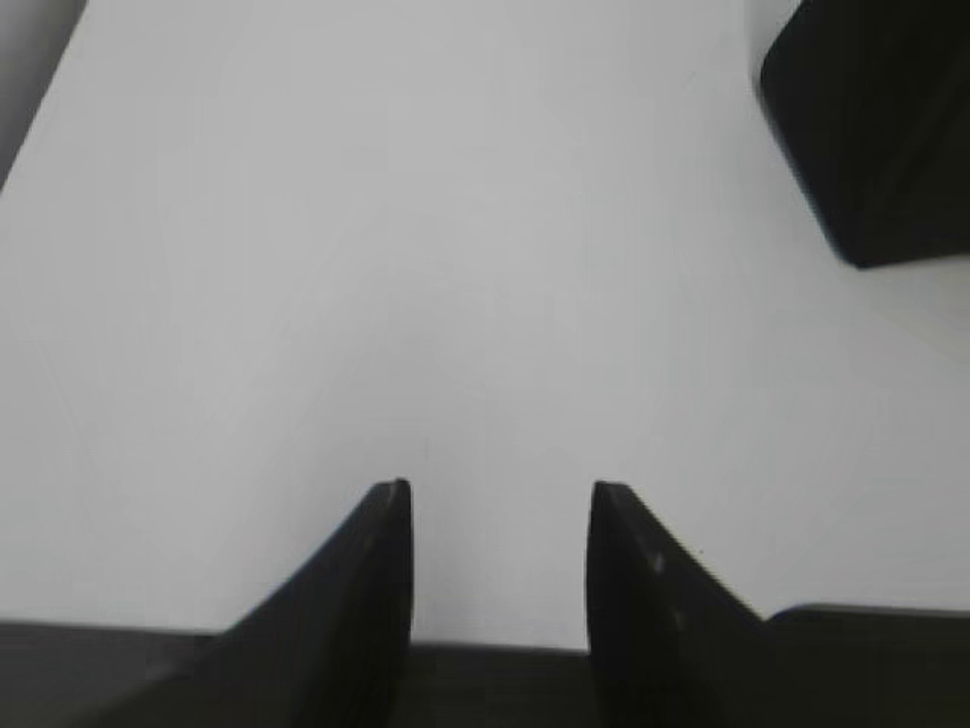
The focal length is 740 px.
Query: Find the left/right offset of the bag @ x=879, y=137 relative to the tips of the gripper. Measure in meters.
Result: Right by 0.193 m.
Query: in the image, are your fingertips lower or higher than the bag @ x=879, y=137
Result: Lower.
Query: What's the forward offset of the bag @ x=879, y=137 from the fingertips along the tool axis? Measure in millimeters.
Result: 288 mm.
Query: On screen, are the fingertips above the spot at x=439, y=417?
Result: No.
